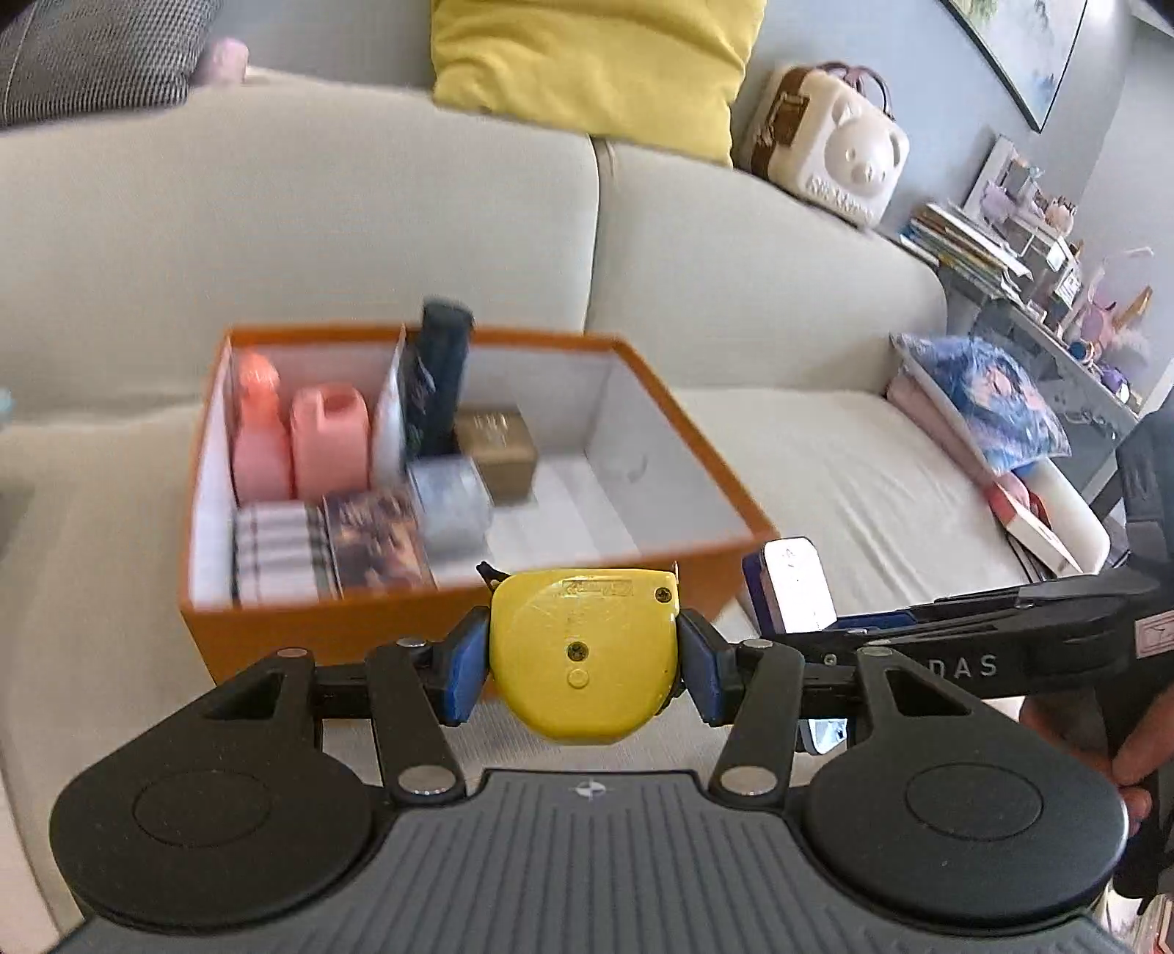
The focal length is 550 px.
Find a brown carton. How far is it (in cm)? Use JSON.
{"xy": [499, 448], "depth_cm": 36.9}
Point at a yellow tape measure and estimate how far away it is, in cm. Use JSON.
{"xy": [582, 649], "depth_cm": 12.0}
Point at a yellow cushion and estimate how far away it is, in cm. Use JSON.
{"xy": [594, 66], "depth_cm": 46.5}
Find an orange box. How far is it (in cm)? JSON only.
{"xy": [308, 630], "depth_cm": 17.8}
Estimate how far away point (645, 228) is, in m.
0.568
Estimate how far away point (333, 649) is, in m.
0.191
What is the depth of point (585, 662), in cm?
11.8
